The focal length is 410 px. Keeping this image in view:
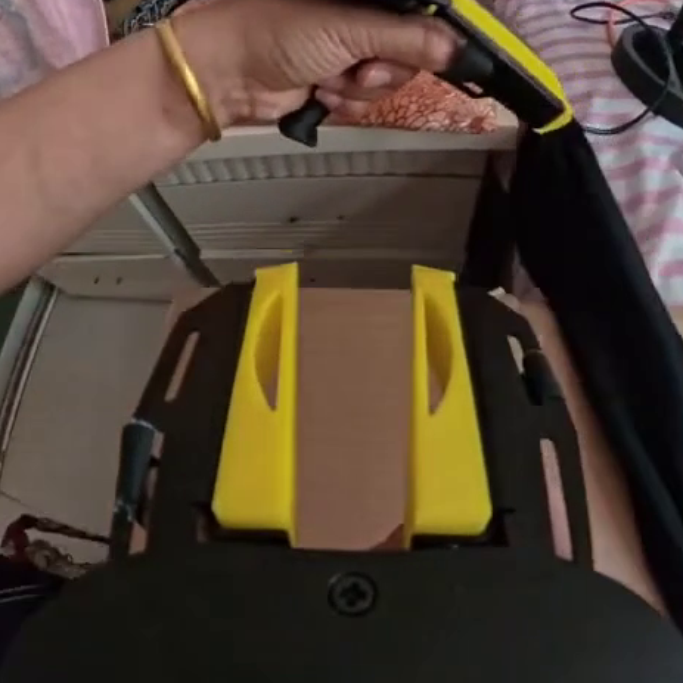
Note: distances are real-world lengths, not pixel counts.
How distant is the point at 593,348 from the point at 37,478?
1.411m

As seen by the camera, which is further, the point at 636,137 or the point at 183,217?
the point at 183,217

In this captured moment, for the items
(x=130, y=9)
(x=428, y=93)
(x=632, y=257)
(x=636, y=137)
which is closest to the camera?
(x=632, y=257)

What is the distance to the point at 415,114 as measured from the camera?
16.83 inches

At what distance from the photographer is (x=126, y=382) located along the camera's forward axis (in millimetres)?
1084

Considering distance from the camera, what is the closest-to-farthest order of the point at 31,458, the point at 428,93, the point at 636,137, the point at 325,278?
the point at 636,137 < the point at 428,93 < the point at 325,278 < the point at 31,458

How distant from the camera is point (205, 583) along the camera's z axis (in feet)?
0.167

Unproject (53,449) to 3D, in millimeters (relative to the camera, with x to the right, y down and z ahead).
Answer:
(-853, 349, 1062)

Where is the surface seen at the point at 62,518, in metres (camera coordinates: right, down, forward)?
(-0.783, 0.527, 0.983)

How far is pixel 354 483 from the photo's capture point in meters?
0.270

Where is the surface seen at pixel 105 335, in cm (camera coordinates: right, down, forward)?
(-70.9, 0.1, 113.9)

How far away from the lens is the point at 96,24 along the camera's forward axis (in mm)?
398

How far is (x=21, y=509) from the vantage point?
100.7cm

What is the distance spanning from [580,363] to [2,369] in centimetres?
156.6

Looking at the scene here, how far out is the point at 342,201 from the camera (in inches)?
25.10

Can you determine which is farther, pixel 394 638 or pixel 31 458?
pixel 31 458

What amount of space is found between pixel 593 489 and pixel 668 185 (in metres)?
0.306

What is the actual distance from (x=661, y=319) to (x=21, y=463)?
154.5 cm

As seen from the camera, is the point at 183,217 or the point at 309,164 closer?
the point at 309,164

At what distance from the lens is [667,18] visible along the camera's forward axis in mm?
376

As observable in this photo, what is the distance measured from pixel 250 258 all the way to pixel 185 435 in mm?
784

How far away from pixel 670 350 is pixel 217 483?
0.326m

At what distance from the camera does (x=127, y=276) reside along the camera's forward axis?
96.2cm
